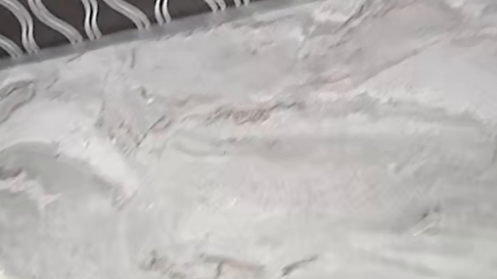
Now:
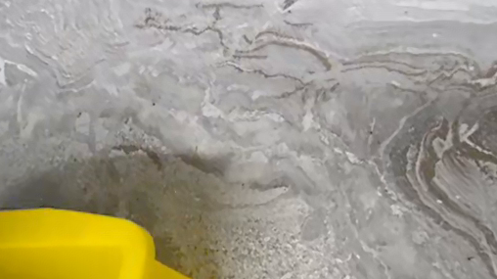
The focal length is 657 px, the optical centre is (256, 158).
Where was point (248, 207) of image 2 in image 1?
out of view
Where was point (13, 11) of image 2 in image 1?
[24, 229]
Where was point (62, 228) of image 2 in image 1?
out of view
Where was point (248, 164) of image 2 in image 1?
out of view
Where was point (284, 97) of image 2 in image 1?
out of view
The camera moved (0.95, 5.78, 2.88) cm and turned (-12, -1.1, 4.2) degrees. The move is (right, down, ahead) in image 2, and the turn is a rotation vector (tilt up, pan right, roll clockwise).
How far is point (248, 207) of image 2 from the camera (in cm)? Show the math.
Same point in image 1: out of view, so can't triangulate
Estimated depth ≈ 32.1 cm
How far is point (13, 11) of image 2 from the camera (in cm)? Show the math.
Same point in image 1: (24, 229)
Lens distortion: small, but non-square pixels can throw off triangulation
Estimated depth ≈ 47.6 cm
